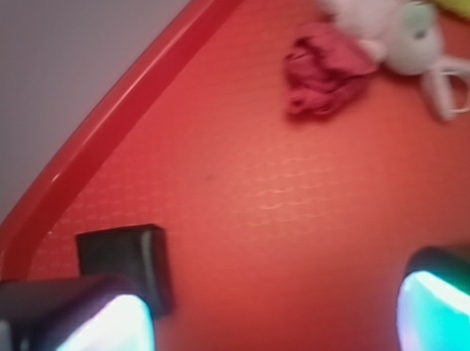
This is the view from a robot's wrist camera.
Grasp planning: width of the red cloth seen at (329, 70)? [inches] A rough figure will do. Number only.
2
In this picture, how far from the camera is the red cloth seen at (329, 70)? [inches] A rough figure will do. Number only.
6
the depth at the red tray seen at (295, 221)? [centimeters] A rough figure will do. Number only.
18
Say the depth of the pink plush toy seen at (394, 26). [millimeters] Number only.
175
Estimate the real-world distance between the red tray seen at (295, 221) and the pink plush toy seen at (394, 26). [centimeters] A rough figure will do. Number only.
12
